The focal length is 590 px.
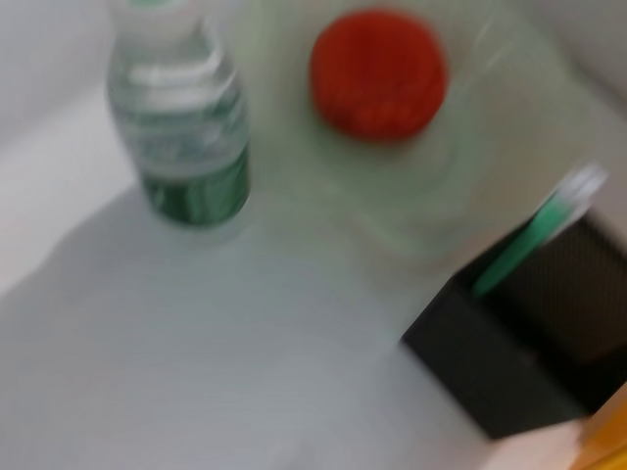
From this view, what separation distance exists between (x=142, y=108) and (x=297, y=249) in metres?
0.141

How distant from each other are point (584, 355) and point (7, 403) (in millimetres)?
293

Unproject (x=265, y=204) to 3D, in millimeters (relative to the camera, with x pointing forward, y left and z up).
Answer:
(362, 34, 20)

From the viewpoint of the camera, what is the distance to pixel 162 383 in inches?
12.21

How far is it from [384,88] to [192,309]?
0.167 meters

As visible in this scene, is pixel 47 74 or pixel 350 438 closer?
pixel 350 438

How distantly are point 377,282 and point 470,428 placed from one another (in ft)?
0.303

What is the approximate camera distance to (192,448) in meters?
0.298

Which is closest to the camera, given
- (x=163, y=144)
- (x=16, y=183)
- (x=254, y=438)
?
(x=163, y=144)

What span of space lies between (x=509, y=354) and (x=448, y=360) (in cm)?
6.0

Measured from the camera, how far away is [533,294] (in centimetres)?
31.4

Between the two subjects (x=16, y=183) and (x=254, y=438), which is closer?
(x=254, y=438)

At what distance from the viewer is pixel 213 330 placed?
12.78 inches

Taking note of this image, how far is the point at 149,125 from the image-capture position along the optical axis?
0.792ft

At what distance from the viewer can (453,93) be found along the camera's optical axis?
15.74 inches

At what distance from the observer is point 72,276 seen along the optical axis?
1.086ft

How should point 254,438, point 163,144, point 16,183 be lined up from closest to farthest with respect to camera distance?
point 163,144
point 254,438
point 16,183

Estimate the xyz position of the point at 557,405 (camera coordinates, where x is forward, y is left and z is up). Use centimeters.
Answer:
(22.8, -9.1, -6.5)

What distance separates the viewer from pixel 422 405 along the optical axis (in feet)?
1.037

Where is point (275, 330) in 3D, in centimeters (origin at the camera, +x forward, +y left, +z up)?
(32.8, 2.5, -5.2)

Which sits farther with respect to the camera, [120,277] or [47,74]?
[47,74]

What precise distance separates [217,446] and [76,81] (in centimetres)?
25.0

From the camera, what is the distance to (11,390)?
0.303m
